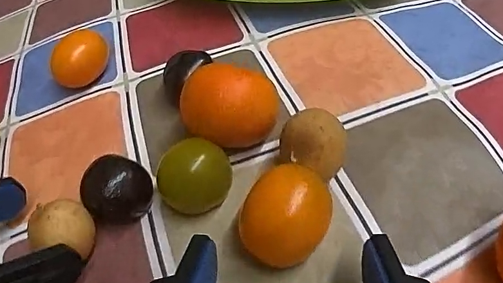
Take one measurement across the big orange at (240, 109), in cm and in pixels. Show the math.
Physical size ≈ 3.9 cm
Endpoints: (182, 90), (276, 121)
Apparent size = √((276 - 182)² + (121 - 90)²) = 99 px
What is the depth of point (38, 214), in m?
0.120
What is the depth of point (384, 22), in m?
0.232
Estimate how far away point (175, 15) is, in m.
0.240
